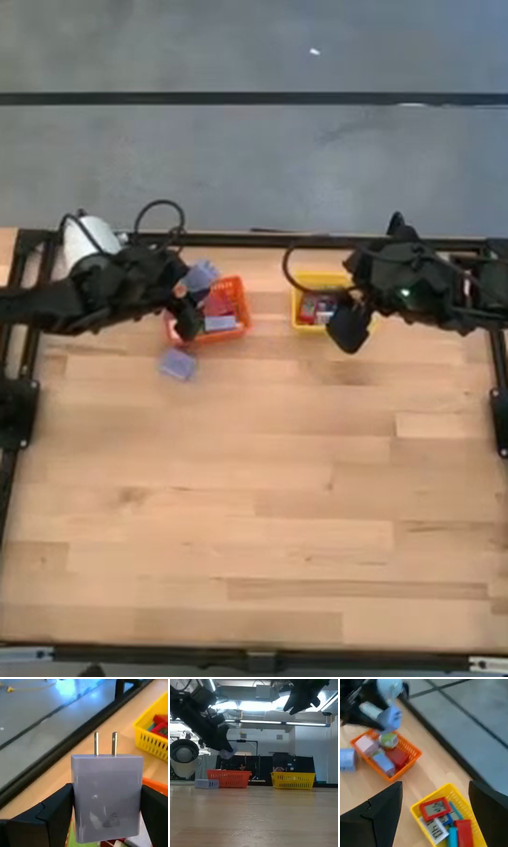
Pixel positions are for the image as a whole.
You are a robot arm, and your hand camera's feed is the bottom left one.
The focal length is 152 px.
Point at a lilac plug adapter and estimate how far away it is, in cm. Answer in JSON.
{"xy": [107, 796], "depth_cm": 9.4}
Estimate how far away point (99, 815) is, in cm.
9.4
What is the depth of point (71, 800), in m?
0.094
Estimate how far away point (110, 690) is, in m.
2.225
